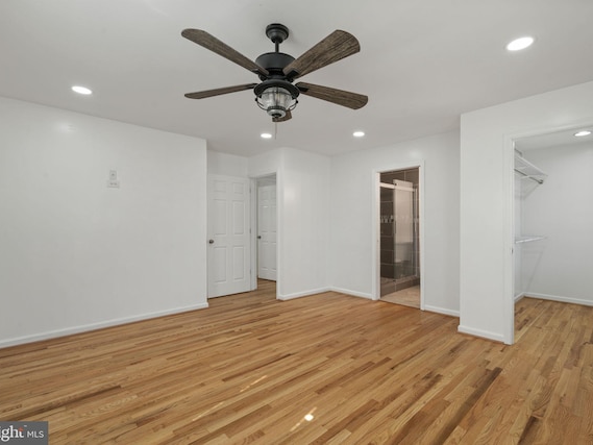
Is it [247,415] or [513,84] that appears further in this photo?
[513,84]

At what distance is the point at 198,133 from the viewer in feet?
14.7

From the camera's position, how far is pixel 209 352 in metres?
3.04

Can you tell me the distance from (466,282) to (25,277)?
197 inches

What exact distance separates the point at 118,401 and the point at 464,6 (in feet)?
11.6

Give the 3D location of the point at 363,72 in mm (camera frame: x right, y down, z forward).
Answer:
(588, -1312, 2562)

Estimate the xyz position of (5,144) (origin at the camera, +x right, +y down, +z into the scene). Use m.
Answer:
(-3.12, -0.84, 3.32)

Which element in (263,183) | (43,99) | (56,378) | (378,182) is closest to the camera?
(56,378)

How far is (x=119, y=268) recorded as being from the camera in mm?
3981

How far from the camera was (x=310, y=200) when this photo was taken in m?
5.58

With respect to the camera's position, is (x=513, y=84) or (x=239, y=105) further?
(x=239, y=105)

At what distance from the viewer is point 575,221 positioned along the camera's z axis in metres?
4.62

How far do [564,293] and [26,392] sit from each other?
22.8ft

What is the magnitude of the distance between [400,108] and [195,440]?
11.7 ft

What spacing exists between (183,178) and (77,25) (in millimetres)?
2551

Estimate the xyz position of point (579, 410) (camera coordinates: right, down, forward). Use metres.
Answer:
(1.97, 1.30, 1.96)

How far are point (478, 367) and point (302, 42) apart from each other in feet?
10.2

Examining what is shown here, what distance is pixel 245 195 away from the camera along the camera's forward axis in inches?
231

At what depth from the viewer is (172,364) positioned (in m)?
2.80

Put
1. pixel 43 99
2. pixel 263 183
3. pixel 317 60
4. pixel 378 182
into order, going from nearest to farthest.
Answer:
1. pixel 317 60
2. pixel 43 99
3. pixel 378 182
4. pixel 263 183

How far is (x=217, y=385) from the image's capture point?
2.41 metres

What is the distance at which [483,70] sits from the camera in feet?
8.17

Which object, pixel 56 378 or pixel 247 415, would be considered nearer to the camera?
pixel 247 415
